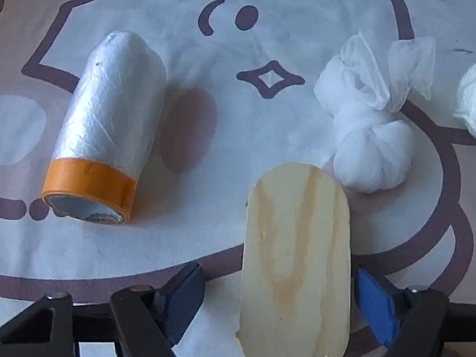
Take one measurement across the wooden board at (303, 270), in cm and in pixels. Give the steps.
Physical size ≈ 4.3 cm
Edge pixels: (242, 268), (350, 272)
Size in the image = sqrt((350 - 242)^2 + (272 - 268)^2) = 108 px
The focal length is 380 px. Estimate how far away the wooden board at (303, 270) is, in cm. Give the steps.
Distance from the camera = focal length * physical size / size in the image = 380 * 4.3 / 108 = 15.1 cm
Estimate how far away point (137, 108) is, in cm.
16.8
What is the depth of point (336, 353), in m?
0.137
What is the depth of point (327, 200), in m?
0.162
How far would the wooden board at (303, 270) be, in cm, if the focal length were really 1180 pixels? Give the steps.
Distance from the camera = focal length * physical size / size in the image = 1180 * 4.3 / 108 = 47.0 cm
